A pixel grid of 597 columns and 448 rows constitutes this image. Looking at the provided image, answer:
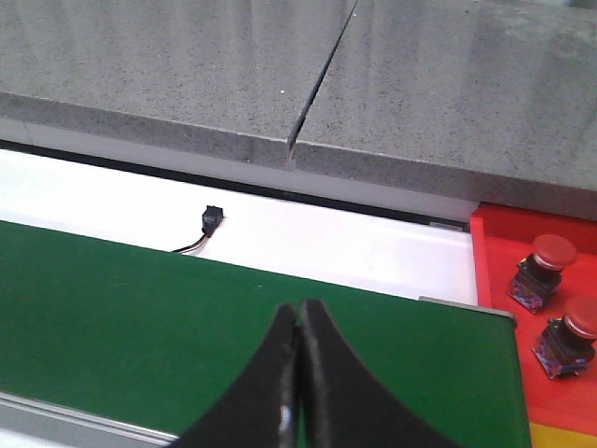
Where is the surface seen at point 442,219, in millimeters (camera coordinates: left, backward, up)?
(-177, -553, -8)

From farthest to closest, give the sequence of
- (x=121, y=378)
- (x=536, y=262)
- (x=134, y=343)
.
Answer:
(x=536, y=262)
(x=134, y=343)
(x=121, y=378)

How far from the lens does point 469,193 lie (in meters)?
0.502

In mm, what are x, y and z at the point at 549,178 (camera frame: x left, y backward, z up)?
(-262, -476, 36)

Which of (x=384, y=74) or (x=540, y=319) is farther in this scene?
(x=384, y=74)

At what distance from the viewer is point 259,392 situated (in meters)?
0.074

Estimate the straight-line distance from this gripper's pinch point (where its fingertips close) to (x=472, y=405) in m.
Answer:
0.259

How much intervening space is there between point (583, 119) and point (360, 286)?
1.170 ft

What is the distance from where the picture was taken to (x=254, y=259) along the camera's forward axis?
1.656ft

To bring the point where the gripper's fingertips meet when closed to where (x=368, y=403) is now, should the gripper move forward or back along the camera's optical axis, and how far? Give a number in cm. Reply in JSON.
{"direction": "back", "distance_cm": 4.7}

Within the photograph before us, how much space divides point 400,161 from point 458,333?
0.657ft

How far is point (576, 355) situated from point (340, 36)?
557 millimetres

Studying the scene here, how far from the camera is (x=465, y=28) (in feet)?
2.566

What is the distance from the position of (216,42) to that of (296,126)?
0.838ft

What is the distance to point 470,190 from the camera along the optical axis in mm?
499

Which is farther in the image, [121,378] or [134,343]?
[134,343]

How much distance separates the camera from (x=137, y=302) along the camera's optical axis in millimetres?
370

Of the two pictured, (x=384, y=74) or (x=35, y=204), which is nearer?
(x=35, y=204)

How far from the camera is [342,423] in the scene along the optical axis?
65 mm

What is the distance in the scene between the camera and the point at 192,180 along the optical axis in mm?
601

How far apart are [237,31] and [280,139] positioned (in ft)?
1.011

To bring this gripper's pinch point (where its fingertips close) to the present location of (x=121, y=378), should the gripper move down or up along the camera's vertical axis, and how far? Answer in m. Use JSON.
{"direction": "down", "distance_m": 0.083}

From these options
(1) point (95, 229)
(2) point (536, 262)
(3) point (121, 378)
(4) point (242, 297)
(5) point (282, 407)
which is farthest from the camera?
(1) point (95, 229)

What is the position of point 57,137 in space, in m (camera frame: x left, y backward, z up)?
(0.310, -0.604, 0.099)

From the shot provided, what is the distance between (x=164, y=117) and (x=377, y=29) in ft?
1.365

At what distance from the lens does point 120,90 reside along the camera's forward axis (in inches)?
22.51

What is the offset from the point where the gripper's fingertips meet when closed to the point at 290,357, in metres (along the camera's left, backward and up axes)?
(0.004, 0.031, 0.005)
